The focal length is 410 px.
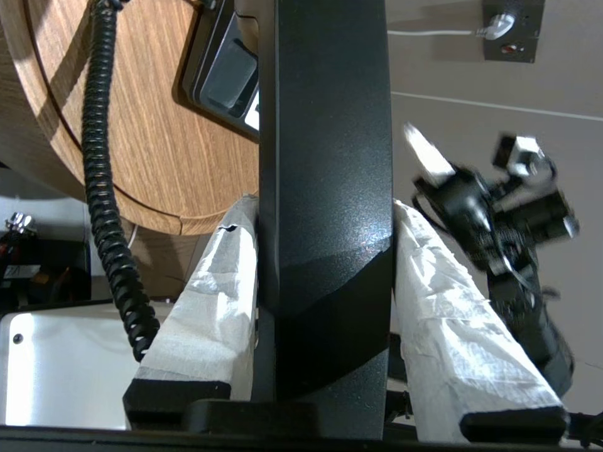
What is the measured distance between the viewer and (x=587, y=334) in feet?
2.658

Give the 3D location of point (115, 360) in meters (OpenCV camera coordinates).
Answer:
(-0.219, 0.158, 0.473)

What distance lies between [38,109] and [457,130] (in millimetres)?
927

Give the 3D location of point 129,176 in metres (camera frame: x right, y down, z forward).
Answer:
(-0.140, -0.040, 0.330)

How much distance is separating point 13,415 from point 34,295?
0.993 feet

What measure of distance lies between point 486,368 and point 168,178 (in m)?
0.341

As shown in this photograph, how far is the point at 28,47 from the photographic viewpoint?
24.4cm

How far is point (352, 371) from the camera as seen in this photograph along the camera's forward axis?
3.79 inches

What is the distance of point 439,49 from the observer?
84.1 centimetres

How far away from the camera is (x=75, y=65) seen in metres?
0.273

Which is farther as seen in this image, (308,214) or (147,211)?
(147,211)

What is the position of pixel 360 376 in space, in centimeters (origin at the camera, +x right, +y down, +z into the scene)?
(1.4, 3.5, 9.7)

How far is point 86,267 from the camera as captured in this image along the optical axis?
2.306ft

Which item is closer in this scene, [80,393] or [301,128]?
[301,128]

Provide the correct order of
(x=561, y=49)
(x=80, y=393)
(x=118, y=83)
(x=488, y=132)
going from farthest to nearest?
(x=488, y=132), (x=561, y=49), (x=80, y=393), (x=118, y=83)

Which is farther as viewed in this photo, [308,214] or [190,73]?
[190,73]

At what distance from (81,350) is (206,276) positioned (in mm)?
445

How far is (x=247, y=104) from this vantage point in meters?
0.386

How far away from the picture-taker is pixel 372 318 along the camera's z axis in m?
0.097

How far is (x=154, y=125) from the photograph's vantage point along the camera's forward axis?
0.337 metres

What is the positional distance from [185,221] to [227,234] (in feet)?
1.041

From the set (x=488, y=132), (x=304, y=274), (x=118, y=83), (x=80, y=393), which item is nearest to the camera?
(x=304, y=274)

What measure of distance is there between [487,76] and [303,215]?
923mm
